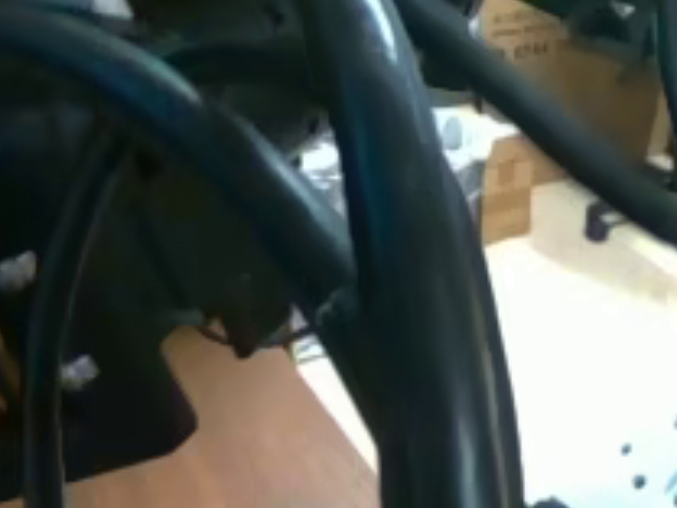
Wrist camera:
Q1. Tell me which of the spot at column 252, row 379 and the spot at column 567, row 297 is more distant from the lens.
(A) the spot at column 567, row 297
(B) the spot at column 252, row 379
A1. (A)

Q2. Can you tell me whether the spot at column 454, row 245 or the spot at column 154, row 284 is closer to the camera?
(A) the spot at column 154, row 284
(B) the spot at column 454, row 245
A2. (B)

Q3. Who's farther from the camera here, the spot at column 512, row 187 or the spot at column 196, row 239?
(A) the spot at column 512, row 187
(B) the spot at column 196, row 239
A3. (A)

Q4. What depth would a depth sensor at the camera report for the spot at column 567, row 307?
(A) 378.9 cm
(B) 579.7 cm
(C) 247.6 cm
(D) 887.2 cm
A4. (C)

